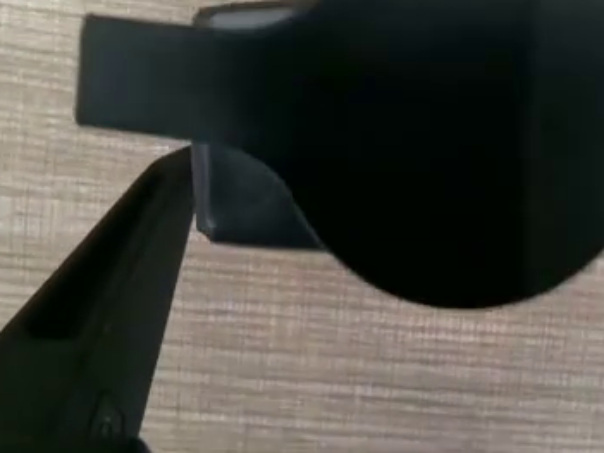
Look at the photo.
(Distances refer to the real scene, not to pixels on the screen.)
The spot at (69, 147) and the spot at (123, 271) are 107 mm apart.
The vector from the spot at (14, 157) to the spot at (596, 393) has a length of 206 mm.
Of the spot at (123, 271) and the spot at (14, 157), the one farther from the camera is the spot at (14, 157).
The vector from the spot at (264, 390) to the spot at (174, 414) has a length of 30 mm.
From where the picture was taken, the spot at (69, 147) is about 183 mm away.
